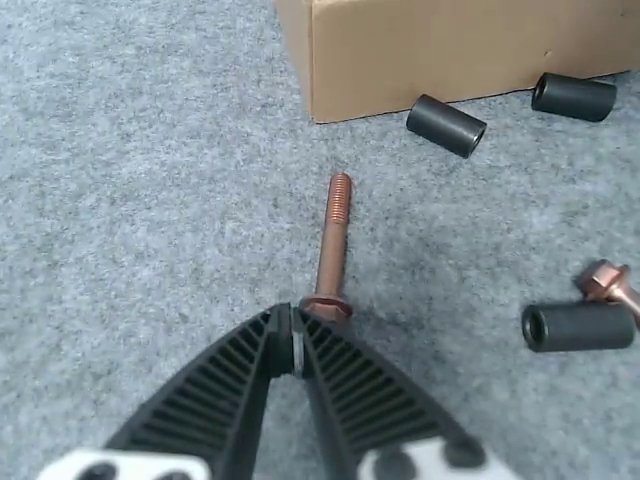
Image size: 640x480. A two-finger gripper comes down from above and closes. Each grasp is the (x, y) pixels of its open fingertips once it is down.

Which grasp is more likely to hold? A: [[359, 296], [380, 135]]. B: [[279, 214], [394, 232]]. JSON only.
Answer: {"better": "B", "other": "slips"}

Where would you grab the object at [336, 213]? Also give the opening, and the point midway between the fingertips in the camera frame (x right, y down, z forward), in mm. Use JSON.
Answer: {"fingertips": [[294, 242], [372, 246]], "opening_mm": 34, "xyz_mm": [6, 2, 195]}

